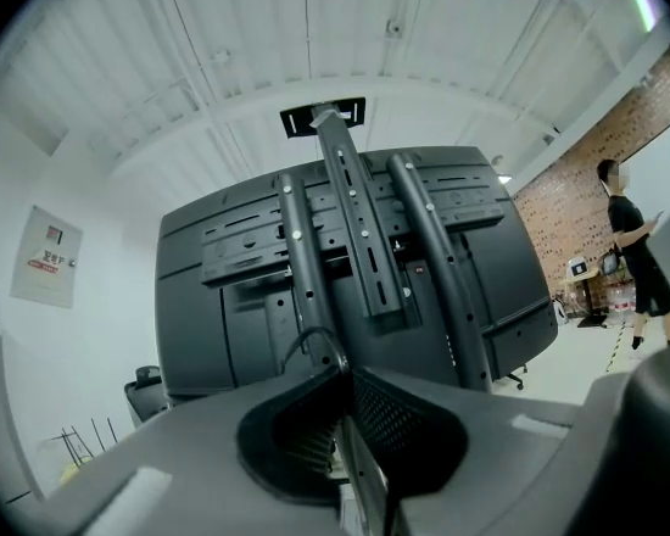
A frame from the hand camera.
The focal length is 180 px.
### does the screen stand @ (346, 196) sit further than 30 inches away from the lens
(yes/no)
no

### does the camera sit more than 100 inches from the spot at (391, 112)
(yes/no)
no

